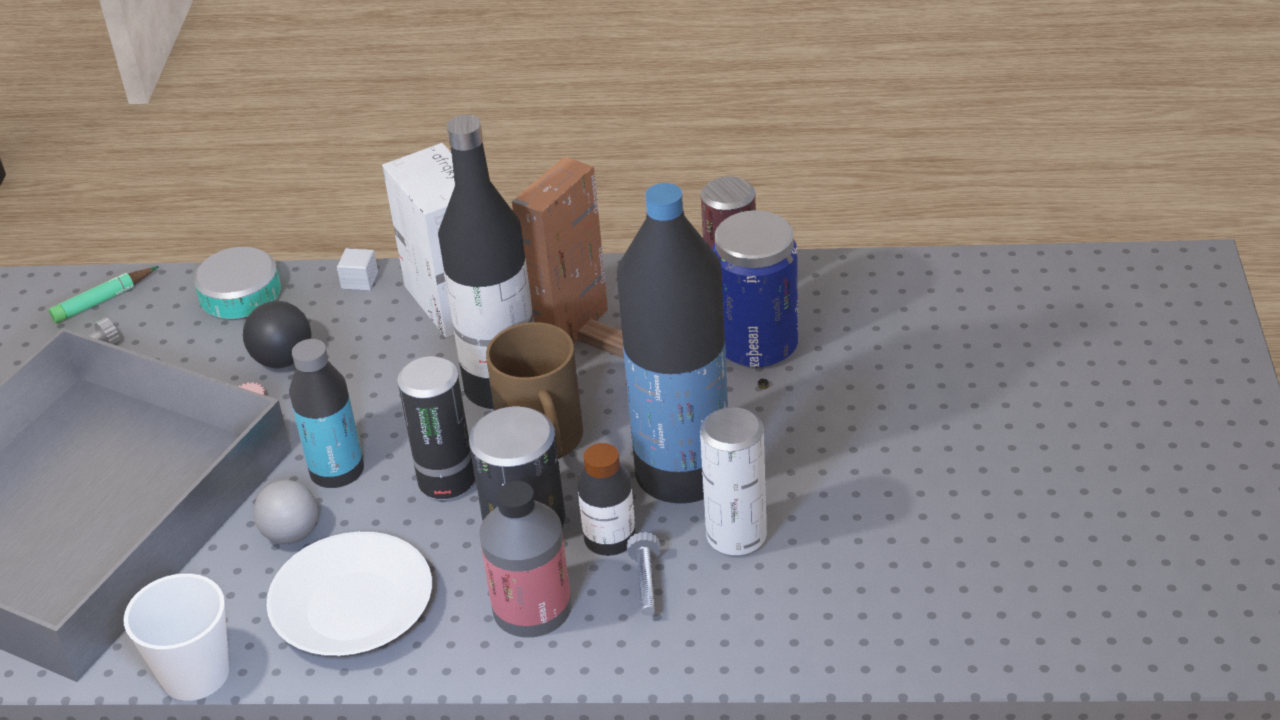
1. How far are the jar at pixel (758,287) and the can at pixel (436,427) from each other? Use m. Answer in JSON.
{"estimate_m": 0.3}
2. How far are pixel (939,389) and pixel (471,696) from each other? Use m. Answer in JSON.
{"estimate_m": 0.5}
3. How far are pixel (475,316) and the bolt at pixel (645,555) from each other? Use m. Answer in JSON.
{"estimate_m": 0.3}
